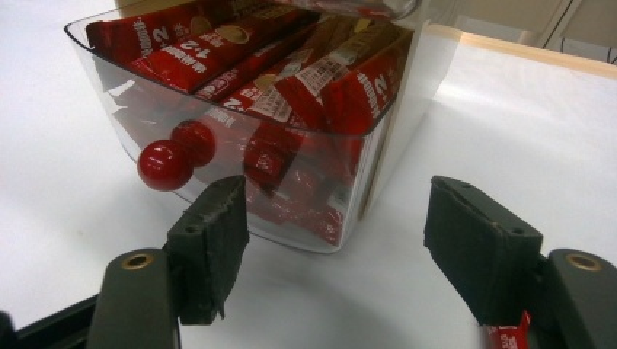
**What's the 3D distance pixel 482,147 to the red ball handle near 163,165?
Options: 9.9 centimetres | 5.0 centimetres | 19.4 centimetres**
19.4 centimetres

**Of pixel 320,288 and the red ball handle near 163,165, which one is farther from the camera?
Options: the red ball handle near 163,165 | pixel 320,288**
pixel 320,288

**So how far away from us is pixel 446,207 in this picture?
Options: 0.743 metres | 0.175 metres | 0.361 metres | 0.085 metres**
0.085 metres

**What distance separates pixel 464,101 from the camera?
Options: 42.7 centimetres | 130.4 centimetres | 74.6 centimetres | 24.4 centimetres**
24.4 centimetres

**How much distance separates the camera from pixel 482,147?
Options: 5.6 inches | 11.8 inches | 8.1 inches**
8.1 inches

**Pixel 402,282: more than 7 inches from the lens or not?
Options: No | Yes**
No

